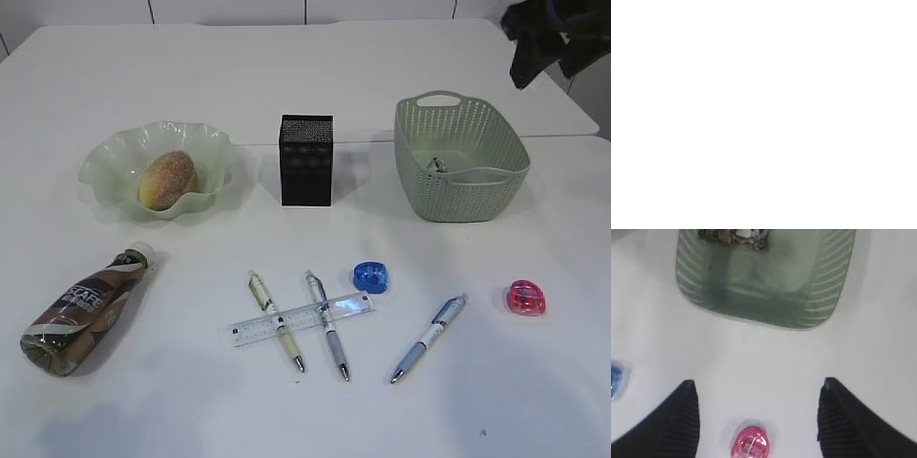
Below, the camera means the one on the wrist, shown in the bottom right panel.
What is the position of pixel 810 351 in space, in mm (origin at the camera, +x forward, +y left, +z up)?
(367, -54, -10)

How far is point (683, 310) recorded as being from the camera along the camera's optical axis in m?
0.356

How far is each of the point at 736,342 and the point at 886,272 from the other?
198 mm

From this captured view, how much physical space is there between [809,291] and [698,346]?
14.0 centimetres

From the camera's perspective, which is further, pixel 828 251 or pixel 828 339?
pixel 828 339

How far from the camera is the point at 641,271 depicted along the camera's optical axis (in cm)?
35.4

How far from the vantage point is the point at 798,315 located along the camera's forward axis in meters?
0.356

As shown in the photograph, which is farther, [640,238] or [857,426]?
[640,238]

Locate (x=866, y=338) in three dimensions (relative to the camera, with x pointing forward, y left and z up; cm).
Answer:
(37.3, -11.9, 0.6)

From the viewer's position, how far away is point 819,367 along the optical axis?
0.367 meters

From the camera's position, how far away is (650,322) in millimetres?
353

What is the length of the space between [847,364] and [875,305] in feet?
0.254

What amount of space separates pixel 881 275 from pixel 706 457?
0.949 ft

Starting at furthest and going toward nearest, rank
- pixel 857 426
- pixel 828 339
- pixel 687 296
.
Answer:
pixel 828 339
pixel 687 296
pixel 857 426

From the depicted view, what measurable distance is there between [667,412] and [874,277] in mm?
341

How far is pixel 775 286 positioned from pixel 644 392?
18.7cm

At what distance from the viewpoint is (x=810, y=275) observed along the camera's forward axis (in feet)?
1.194

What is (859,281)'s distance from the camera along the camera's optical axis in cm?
37.4

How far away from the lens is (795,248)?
1.197 feet

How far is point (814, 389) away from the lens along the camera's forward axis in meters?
0.366

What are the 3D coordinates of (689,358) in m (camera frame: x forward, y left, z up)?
(0.356, 0.083, -0.017)

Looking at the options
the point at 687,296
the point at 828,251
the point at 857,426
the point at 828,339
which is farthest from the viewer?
the point at 828,339

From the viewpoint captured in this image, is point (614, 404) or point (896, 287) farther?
point (896, 287)
